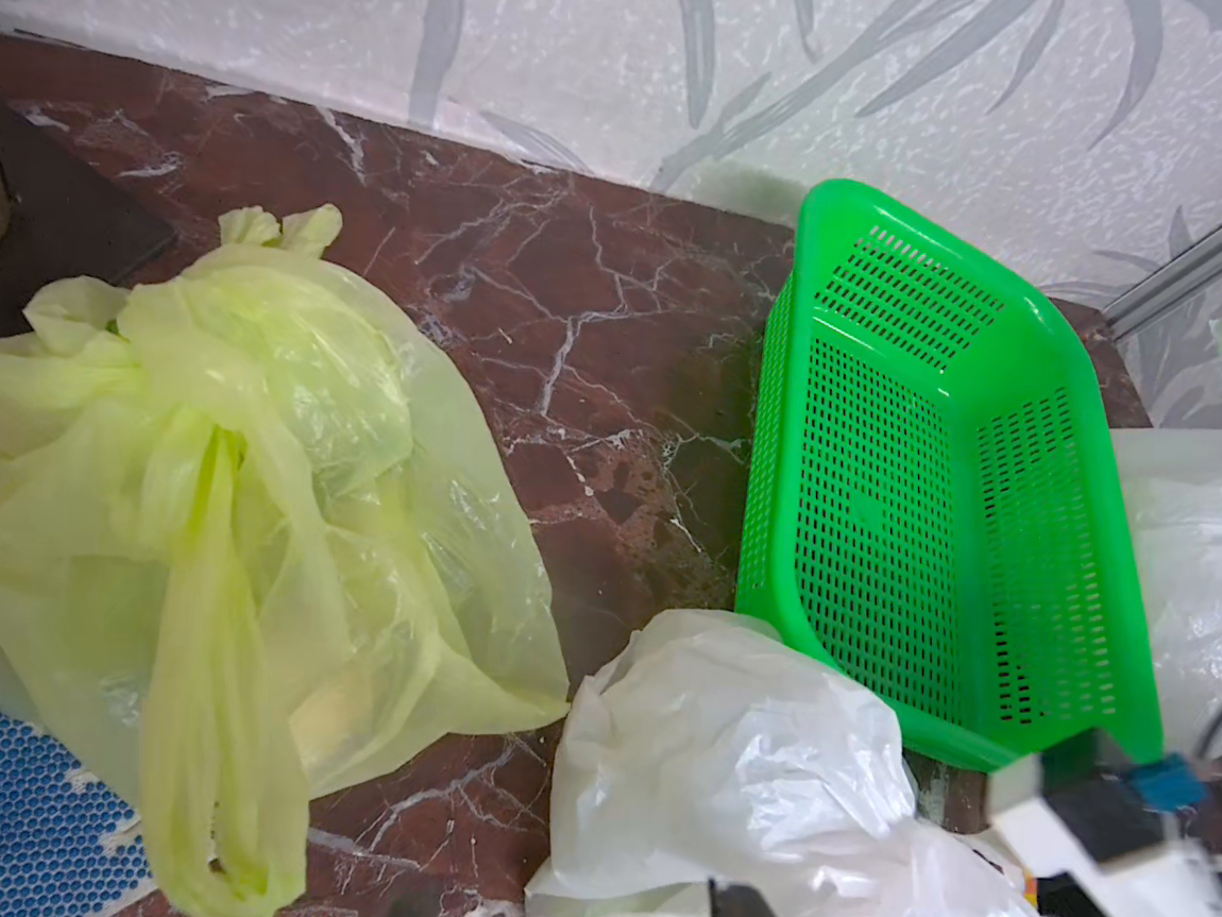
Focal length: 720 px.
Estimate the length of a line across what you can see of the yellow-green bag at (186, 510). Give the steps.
Real span ≈ 18.8 cm
Edges: (37, 294), (372, 778)
Span in the image = √((372 - 37)² + (778 - 294)²) = 589 px
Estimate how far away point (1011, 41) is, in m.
0.548
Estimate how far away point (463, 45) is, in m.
0.496
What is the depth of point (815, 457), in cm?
52.7
